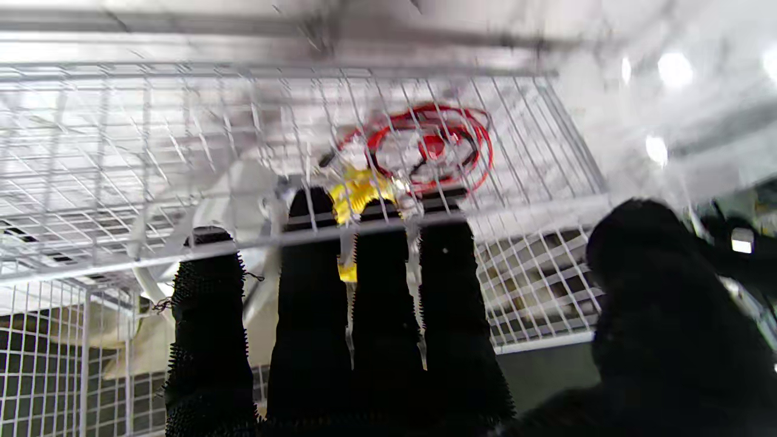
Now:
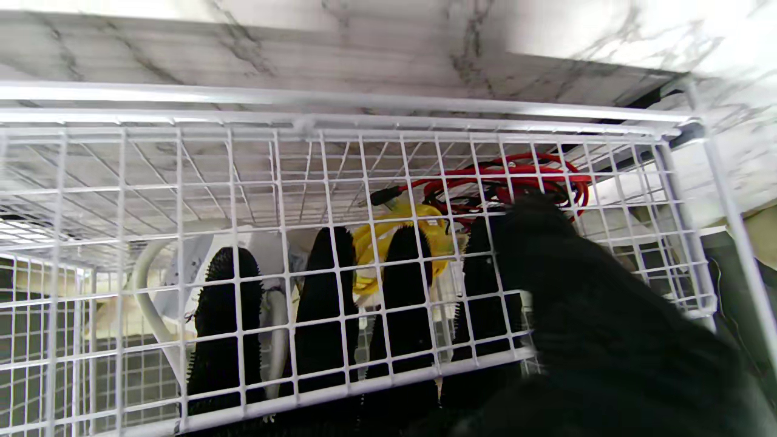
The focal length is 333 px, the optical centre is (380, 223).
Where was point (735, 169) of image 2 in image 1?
[551, 212]
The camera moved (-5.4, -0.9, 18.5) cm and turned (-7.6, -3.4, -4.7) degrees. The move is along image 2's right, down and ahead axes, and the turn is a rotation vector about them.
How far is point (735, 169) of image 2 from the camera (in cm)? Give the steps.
Match in image 1: (551, 212)
Lens distortion: too large to triangulate
Estimated depth ≈ 34.6 cm
